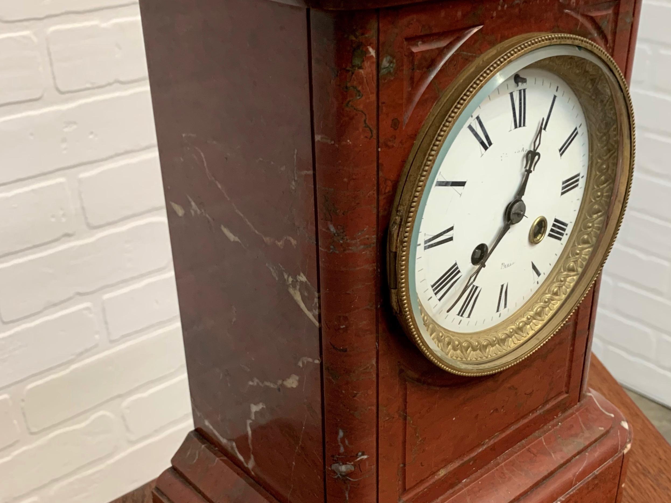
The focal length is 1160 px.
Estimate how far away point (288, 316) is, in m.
0.412
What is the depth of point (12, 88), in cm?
51.0
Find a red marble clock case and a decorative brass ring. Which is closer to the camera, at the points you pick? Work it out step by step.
Red marble clock case: at (325, 366), depth ≈ 40.4 cm
Decorative brass ring: at (583, 235), depth ≈ 47.1 cm
Comparison: 40.4 < 47.1
Closer: red marble clock case
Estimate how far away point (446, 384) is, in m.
0.440
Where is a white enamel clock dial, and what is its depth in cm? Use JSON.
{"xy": [509, 200], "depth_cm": 42.1}
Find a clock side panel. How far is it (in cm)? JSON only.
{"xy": [240, 226], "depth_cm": 41.9}
